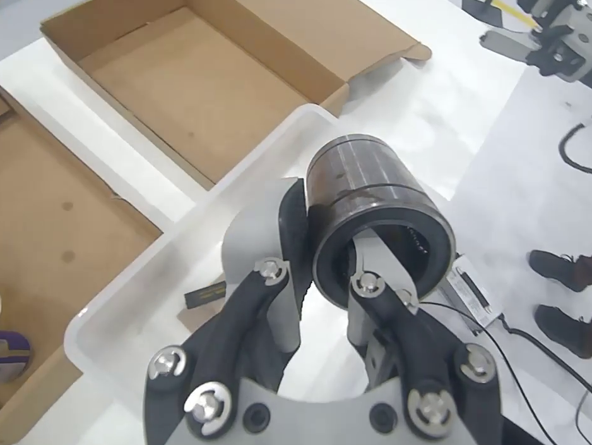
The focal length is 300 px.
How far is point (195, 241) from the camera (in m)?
0.28
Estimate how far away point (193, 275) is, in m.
0.32
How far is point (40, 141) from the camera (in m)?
0.34
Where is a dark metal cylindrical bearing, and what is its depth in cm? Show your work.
Position in the image: (358, 182)
Opposite edges: (309, 224), (440, 213)
Size in pixels = √((440 - 309)² + (224 - 213)²) = 131 px
Actual size ≈ 5.0 cm
Distance from the camera = focal length · actual size / size in pixels = 300 · 5.0 / 131 = 11.5 cm
